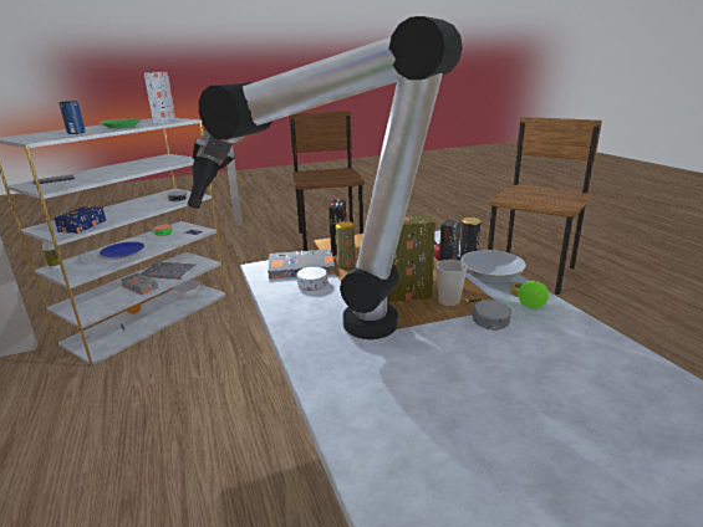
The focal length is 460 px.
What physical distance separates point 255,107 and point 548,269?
2342mm

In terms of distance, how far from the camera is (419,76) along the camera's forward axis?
76.2 centimetres

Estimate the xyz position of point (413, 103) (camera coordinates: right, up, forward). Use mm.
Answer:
(109, 280, 802)

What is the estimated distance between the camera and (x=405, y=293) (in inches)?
46.31

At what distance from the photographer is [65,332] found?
224.0 centimetres

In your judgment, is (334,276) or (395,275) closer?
(395,275)

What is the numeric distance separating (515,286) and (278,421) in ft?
3.15

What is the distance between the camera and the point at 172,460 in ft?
4.94

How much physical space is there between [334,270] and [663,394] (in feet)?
2.70

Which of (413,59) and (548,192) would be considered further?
(548,192)

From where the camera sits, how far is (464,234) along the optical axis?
1.34 meters

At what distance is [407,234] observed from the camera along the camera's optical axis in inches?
43.73

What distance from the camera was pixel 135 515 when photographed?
1.33 meters

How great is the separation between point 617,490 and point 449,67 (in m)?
0.71

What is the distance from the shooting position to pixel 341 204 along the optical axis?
1428 mm

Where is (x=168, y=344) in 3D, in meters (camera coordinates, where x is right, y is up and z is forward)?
(-0.831, -0.370, 2.116)

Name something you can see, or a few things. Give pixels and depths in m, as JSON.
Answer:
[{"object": "book", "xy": [299, 262], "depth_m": 1.358}, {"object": "can", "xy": [346, 245], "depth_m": 1.332}, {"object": "cup", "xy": [451, 281], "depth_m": 1.116}]
